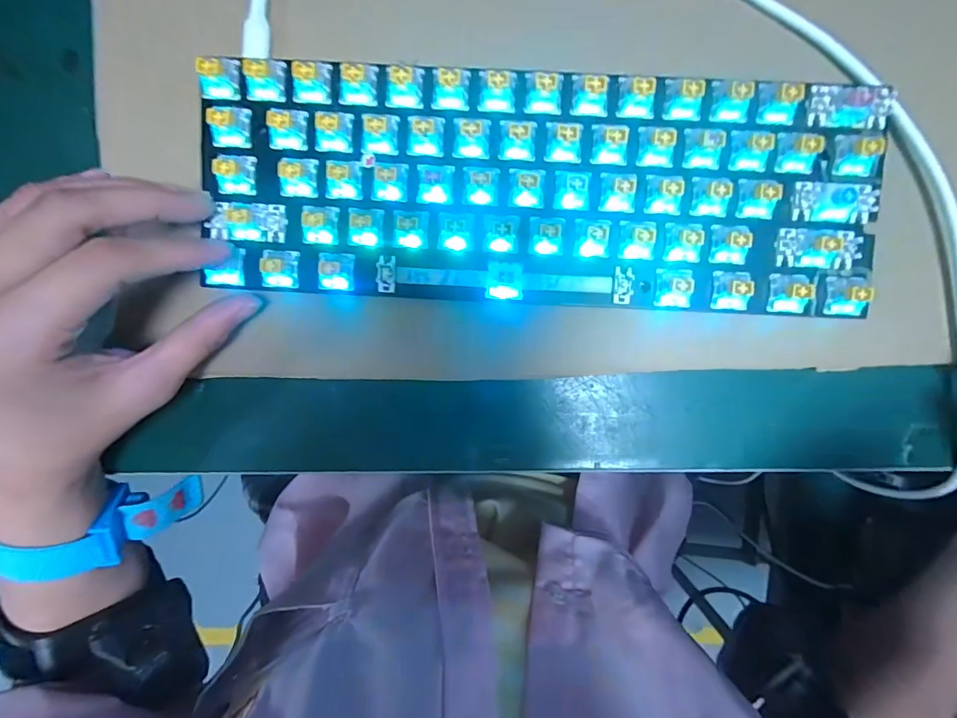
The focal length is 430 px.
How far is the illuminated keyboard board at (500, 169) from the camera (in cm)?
17.6
